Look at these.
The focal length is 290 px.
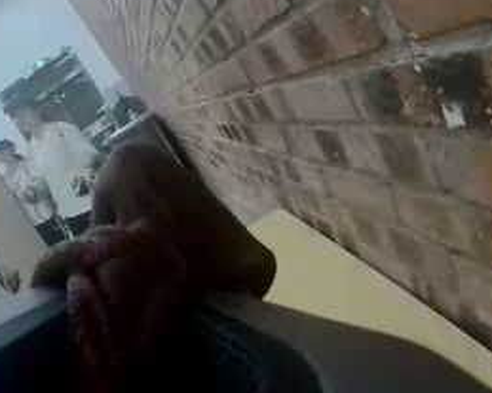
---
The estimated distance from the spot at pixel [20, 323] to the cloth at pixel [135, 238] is 0.04 m.
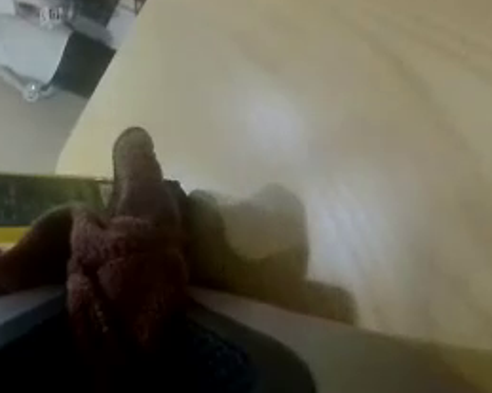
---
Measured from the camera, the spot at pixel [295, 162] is 0.12 m away.
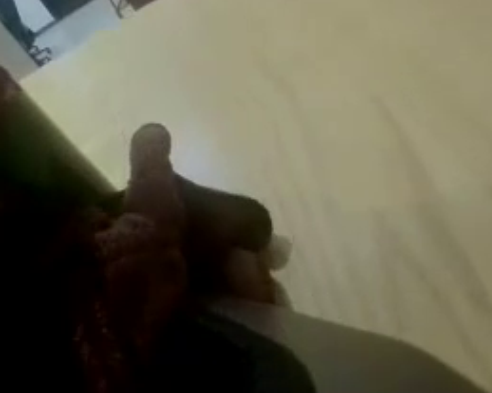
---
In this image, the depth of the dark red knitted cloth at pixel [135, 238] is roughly 0.09 m.
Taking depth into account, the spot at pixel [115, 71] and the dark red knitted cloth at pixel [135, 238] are 0.25 m apart.
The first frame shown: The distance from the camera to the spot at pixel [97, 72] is 4.40 m.
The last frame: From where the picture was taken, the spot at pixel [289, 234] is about 0.13 m away.
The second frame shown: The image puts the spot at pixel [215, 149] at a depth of 0.15 m.
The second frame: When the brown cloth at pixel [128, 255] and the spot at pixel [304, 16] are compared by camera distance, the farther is the spot at pixel [304, 16].
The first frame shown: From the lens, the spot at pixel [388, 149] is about 0.27 m away.
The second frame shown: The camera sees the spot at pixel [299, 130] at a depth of 0.12 m.
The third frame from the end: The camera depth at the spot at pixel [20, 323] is 0.06 m.
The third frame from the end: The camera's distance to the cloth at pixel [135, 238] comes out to 0.08 m.
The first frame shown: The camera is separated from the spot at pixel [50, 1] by 3.57 m.
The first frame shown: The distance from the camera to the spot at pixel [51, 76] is 4.17 m.
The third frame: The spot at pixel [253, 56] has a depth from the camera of 0.20 m.
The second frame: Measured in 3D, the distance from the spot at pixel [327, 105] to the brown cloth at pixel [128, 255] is 0.09 m.
